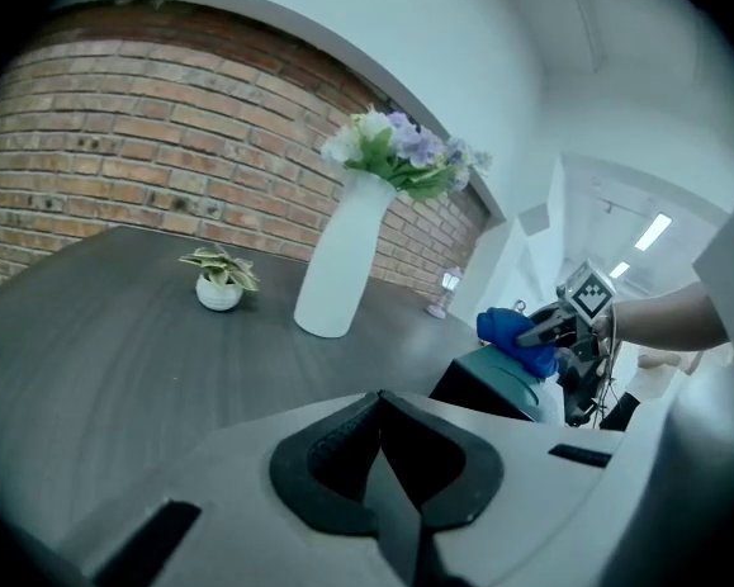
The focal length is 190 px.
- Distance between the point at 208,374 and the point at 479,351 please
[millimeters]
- My estimate is 344 mm.
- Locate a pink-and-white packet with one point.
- No pink-and-white packet in view, so I can't say.
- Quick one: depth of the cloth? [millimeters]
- It's roughly 297 mm from the lens.
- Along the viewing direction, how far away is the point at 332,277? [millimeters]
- Its depth is about 254 mm.
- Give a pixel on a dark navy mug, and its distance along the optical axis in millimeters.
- This image doesn't seem to have a dark navy mug in it.
